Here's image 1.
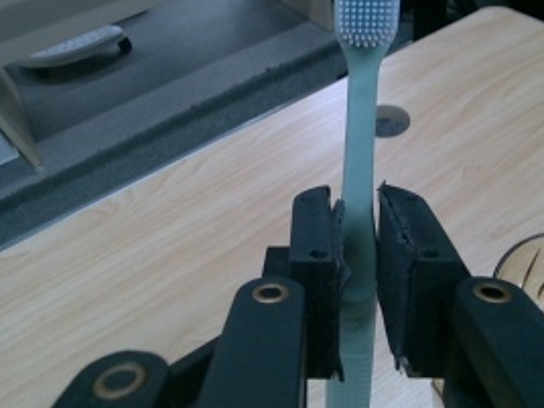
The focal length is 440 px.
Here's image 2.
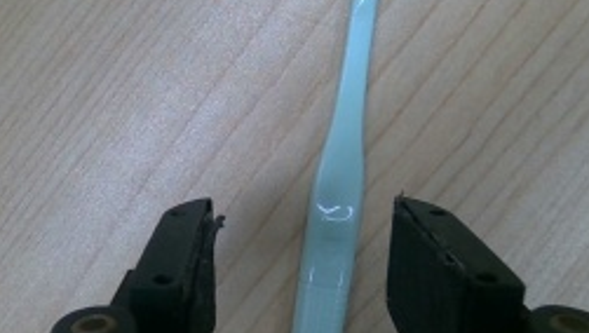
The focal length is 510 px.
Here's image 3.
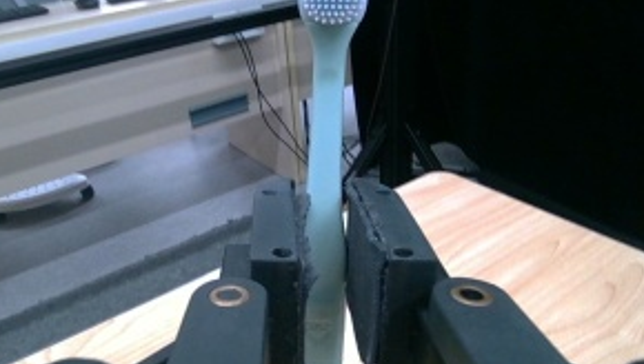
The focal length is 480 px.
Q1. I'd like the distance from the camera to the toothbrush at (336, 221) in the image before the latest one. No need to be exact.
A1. 5 inches.

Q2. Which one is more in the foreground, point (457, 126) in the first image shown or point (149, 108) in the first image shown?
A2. I'd say point (457, 126) in the first image shown.

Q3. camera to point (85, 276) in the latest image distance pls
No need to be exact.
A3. About 56 inches.

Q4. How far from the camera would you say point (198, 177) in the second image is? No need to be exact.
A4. Roughly 5 inches.

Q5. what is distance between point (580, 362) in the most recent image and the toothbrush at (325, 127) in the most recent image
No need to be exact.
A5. Just about 14 inches.

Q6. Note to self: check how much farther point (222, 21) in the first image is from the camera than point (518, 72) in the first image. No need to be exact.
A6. Point (222, 21) in the first image is 58 inches farther back.

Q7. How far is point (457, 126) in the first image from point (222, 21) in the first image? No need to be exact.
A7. approx 67 inches

